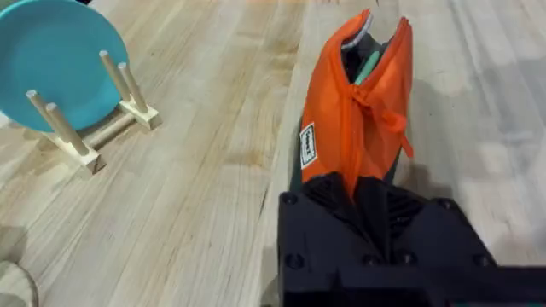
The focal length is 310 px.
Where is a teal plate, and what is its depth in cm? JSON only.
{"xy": [55, 33], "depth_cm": 25.0}
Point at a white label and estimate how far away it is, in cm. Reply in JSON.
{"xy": [308, 156], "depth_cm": 25.0}
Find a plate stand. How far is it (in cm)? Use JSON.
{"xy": [78, 147], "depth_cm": 26.7}
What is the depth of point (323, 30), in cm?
43.0
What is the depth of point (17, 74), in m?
0.240
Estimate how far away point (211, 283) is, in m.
0.230
